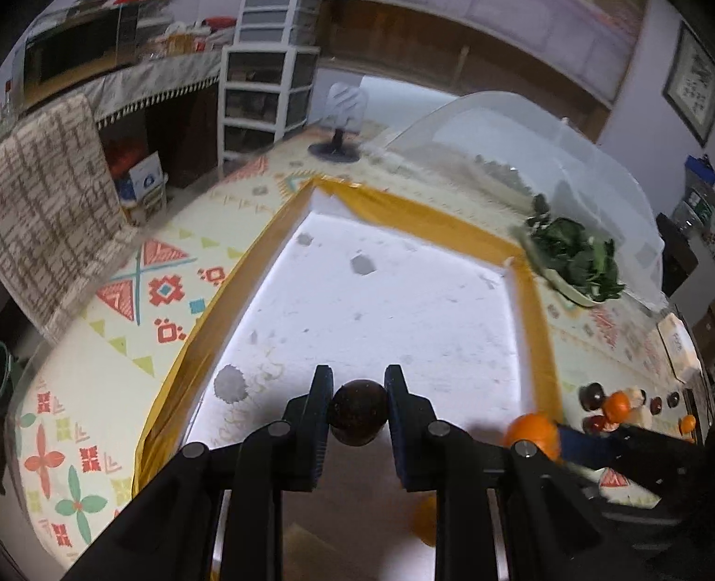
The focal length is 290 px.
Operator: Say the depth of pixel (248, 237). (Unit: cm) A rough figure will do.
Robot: 25
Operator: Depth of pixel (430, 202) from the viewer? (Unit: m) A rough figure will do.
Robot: 0.37
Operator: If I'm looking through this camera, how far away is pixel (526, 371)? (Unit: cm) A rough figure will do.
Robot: 20
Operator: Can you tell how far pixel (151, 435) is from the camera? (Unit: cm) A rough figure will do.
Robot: 9
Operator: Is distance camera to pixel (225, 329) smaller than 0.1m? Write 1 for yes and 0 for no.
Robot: 0
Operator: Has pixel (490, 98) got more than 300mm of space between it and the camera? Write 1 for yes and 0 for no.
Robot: 1
